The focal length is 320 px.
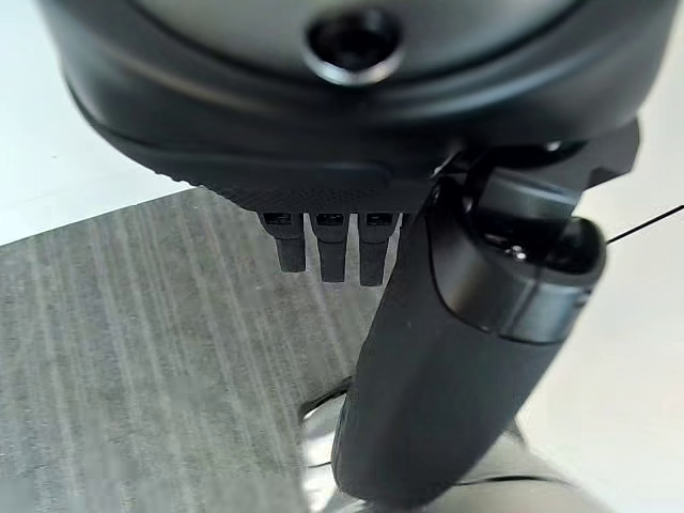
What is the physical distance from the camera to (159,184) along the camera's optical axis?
2.098 feet

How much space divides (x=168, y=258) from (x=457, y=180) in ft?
2.191

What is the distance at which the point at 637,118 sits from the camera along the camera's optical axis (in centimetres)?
6.1

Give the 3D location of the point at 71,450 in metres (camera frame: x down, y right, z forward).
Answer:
(0.267, -0.423, 0.476)

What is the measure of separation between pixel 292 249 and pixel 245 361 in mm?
492

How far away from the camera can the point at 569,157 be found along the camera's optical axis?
0.057 metres

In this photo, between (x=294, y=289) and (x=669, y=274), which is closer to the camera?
(x=669, y=274)

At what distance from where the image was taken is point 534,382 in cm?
6.5

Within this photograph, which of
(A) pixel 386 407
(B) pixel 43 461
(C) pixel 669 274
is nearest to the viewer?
(A) pixel 386 407

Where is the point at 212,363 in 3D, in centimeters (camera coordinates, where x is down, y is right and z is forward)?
(16.3, -25.1, 56.2)

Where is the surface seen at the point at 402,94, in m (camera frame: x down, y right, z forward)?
(-0.026, 0.007, 0.048)

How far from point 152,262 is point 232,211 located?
174 mm

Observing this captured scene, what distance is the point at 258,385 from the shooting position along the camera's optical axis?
56.7 centimetres

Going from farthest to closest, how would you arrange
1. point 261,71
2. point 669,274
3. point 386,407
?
1. point 669,274
2. point 386,407
3. point 261,71

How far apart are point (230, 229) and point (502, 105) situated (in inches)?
26.26

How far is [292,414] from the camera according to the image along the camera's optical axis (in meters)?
0.563

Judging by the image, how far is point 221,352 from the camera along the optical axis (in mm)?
573

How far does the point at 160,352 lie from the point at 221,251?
0.205 m

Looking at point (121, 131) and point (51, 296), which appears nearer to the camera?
point (121, 131)

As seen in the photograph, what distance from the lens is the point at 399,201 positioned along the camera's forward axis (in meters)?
0.081

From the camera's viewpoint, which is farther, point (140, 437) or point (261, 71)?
point (140, 437)

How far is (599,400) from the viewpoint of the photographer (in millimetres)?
403

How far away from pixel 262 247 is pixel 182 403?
30.4cm
